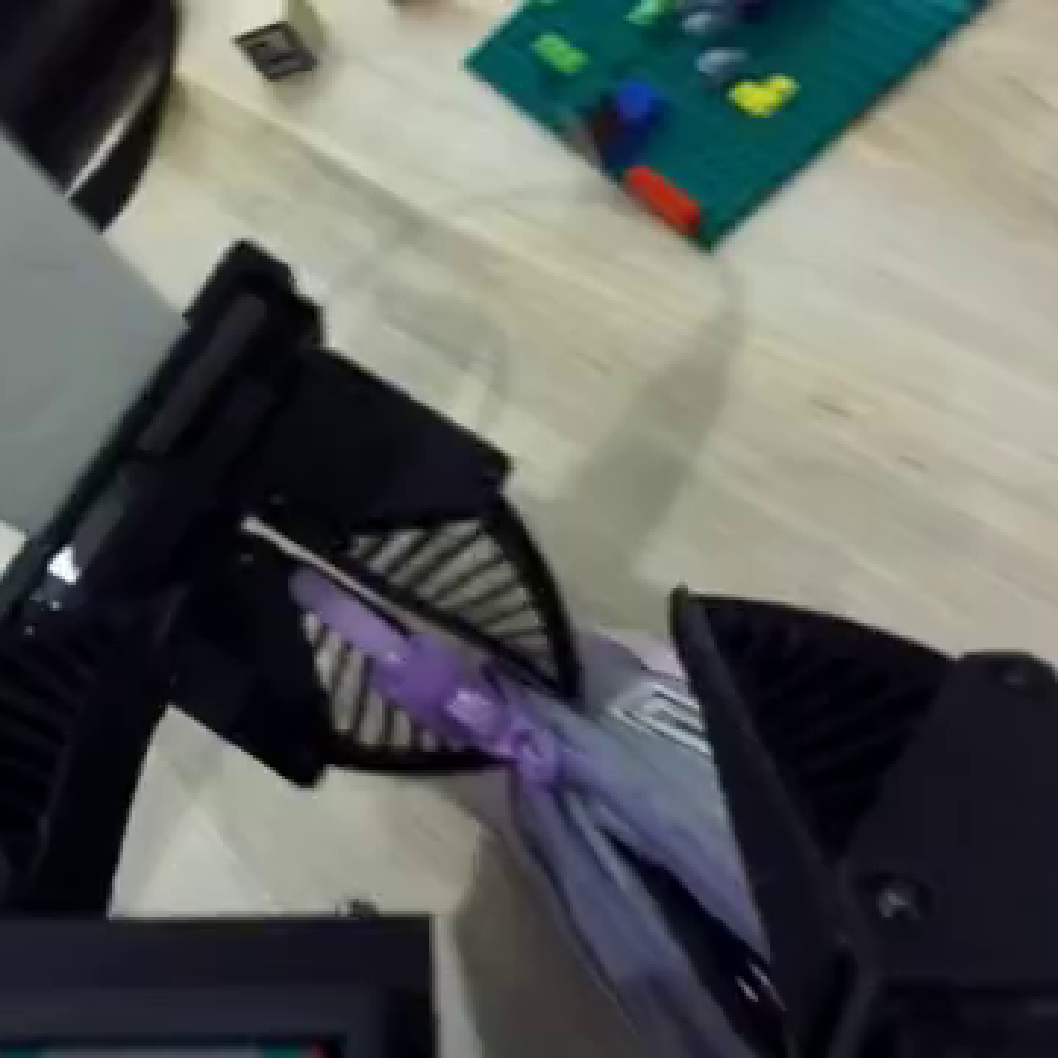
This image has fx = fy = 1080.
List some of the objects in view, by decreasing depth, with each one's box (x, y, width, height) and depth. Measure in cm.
1. green lego baseplate: [467, 0, 518, 247]; 42.1 cm
2. yellow lego brick: [729, 73, 70, 45]; 39.2 cm

